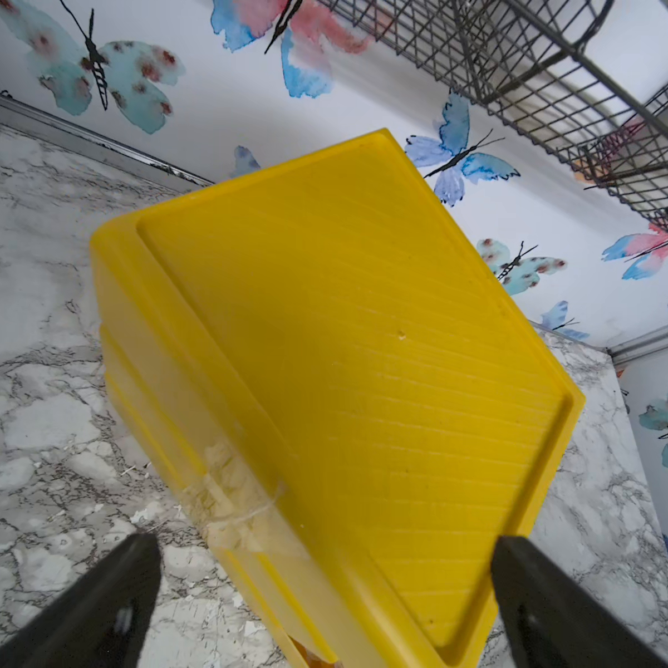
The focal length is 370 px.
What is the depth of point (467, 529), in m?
0.160
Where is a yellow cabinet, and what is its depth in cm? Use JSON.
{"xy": [335, 347], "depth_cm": 16.1}
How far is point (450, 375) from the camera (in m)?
0.186
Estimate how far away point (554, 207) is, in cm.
47.4
